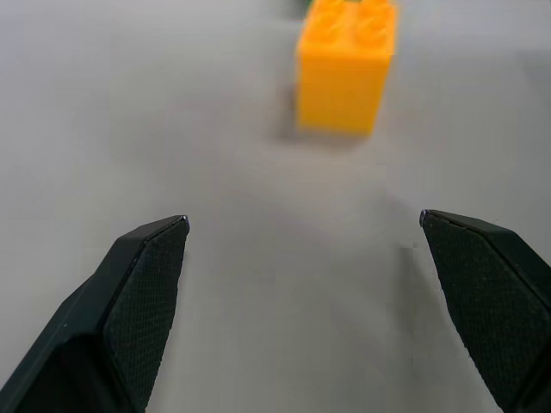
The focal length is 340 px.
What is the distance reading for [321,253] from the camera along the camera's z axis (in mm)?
112

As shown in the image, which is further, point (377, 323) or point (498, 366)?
point (377, 323)

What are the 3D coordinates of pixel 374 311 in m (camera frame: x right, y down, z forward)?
(0.029, 0.031, 0.101)

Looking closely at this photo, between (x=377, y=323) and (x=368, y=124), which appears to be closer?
(x=377, y=323)

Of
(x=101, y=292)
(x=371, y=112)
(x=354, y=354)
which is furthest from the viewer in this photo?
(x=371, y=112)

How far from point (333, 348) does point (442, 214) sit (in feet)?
0.159

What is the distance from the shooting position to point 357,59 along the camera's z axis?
116 mm

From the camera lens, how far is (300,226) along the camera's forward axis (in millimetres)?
118

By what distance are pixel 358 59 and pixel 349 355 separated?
3.77 inches

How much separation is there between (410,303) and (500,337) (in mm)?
36

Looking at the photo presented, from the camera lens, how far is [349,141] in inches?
5.44

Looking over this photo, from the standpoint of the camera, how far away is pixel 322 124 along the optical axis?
14.0cm

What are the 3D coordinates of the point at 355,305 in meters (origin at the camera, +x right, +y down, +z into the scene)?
(0.024, 0.030, 0.103)

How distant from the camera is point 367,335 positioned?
9.8cm

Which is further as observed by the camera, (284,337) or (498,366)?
(284,337)

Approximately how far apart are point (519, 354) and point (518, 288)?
0.040 ft

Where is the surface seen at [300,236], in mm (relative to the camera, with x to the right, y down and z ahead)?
(8, 10, 116)

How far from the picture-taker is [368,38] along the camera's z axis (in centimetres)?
11.4

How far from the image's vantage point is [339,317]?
101mm

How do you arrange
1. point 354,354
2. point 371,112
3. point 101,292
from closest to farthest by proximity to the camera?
point 101,292 → point 354,354 → point 371,112

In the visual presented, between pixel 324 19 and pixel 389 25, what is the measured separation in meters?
0.023

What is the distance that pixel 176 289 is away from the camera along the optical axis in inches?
3.52

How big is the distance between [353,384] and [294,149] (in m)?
0.087
